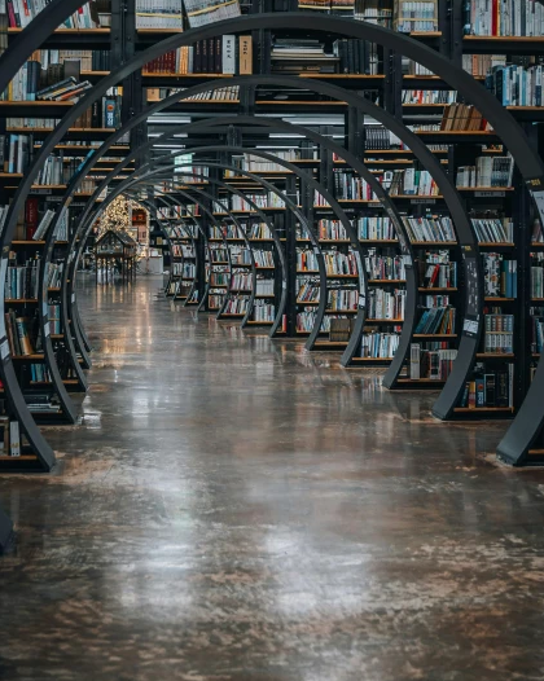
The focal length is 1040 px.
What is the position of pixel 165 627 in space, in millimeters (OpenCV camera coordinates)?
(-399, 1069, 3920)

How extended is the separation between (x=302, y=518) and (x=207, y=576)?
3.80 feet

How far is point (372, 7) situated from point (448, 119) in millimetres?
2120

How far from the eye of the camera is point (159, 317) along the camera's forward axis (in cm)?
2157

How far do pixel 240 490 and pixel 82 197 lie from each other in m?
8.17

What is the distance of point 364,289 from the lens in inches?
491

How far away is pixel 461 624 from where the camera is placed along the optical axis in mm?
3977

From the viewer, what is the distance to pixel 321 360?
45.2 ft

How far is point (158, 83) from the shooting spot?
8.31 meters

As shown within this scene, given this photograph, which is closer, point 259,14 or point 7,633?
point 7,633

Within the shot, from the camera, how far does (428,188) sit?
36.4ft

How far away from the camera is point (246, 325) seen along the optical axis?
19.2m

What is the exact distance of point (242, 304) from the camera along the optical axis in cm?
2111

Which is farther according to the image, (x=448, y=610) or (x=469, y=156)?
(x=469, y=156)

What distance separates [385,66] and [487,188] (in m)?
1.61

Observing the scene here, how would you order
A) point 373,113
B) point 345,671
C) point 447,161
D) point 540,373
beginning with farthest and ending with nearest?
point 447,161, point 373,113, point 540,373, point 345,671

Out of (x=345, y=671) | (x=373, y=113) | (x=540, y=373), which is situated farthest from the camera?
(x=373, y=113)

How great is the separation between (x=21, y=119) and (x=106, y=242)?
1286 inches

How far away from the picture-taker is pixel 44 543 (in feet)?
16.6

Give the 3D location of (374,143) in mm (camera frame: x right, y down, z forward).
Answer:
(1310, -2513, 13169)

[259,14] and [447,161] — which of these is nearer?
[259,14]

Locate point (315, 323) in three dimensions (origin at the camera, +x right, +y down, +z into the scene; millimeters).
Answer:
(631, -256, 15139)

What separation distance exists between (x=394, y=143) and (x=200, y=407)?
512cm
